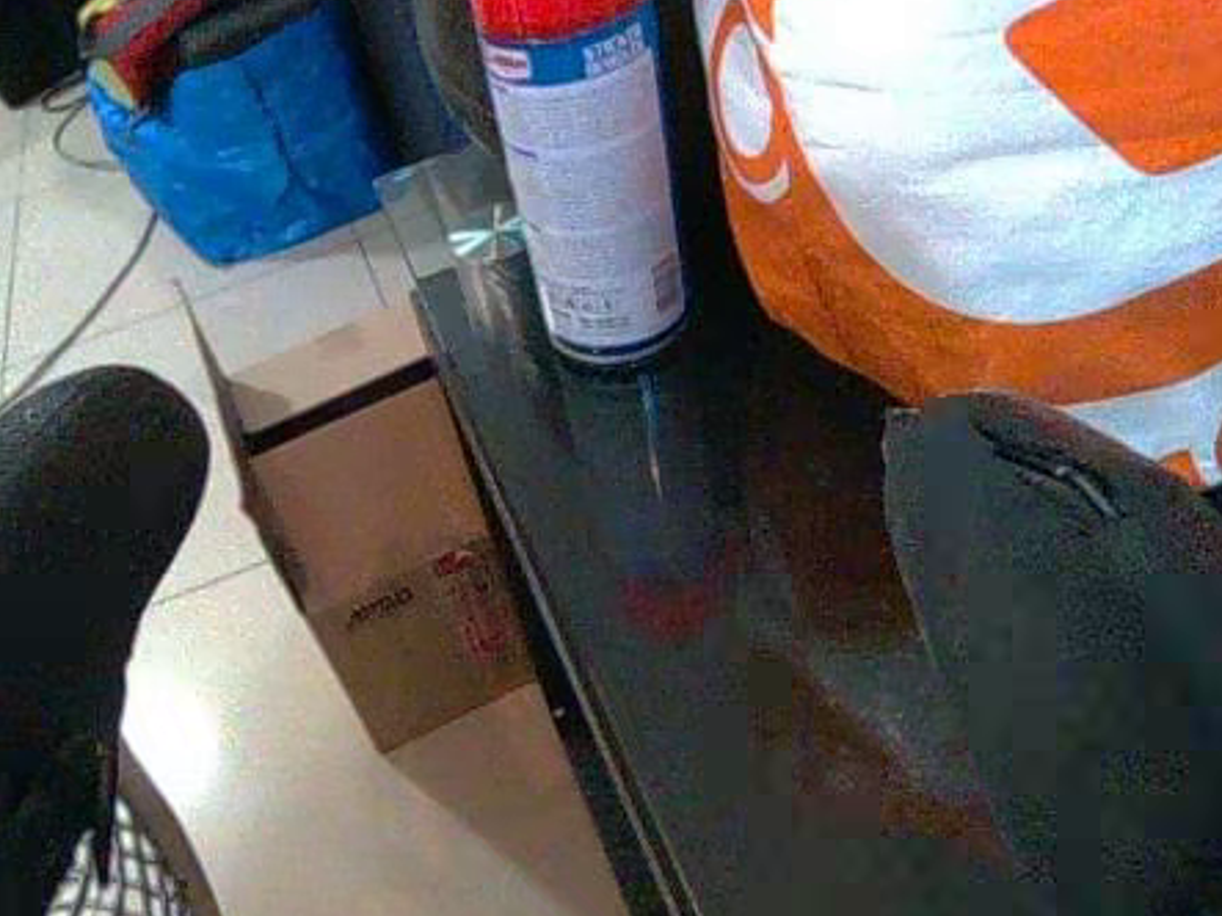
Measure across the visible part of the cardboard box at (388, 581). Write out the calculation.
True span ≈ 34.6 cm
Edges: (310, 346), (436, 723)
Span in the image = √((436 - 310)² + (723 - 346)²) = 397 px
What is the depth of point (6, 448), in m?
0.078
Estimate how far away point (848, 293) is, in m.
0.329
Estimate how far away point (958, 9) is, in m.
0.254
